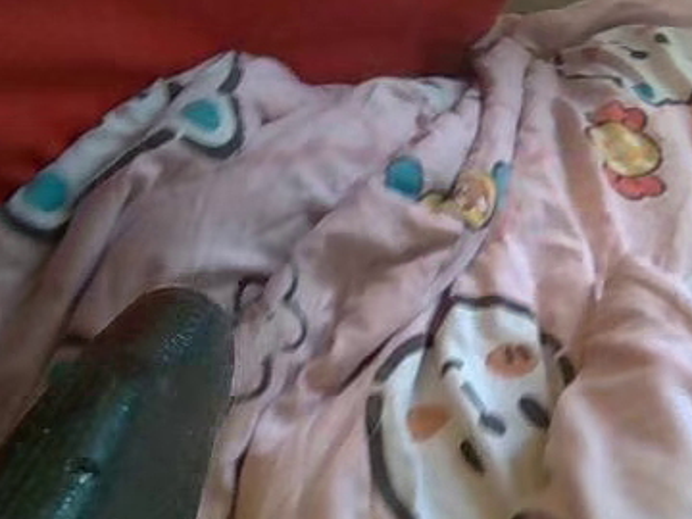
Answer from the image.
**Question:** how far away is the blanket located at (577, 283) from the camera in this shot
Use cm.
**Answer:** 51.7 cm.

**Question:** Give the depth of pixel (335, 352) relative to the camera. Use cm.
**Answer:** 44.9 cm.

**Question:** Depth to pixel (608, 154), please. Use cm.
**Answer:** 66.2 cm.

**Question:** how far away is pixel (125, 458) from the camera in this shot
Use cm.
**Answer:** 6.9 cm.

**Question:** In the actual world, pixel (335, 352) is how far from the blanket located at (577, 283), in cm?
**Answer:** 18.0 cm.

**Question:** Camera distance of pixel (193, 494), in cm?
**Answer:** 9.1 cm.

